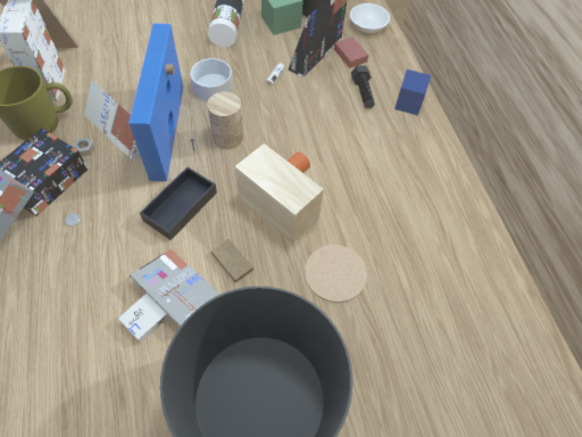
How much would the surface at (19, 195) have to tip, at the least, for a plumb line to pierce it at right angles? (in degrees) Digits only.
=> 90
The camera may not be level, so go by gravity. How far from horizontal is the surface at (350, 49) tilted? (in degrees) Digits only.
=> 1
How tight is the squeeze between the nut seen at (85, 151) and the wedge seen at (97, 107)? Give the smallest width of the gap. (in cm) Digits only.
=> 2.8
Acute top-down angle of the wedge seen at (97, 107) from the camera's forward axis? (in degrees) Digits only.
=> 49
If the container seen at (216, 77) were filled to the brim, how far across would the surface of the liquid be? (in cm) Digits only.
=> 6.7
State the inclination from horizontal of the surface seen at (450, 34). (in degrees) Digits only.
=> 90
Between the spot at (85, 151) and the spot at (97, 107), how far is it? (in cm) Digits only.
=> 8.2
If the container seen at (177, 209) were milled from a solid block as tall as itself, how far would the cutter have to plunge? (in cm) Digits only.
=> 2.1
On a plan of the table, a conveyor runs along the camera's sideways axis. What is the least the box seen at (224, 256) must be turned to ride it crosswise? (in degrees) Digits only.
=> 43
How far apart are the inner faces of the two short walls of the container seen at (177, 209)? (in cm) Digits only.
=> 10.0
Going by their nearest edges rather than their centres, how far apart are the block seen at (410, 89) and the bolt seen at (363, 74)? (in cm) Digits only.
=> 3.8
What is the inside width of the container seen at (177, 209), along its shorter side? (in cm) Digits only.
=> 5.0
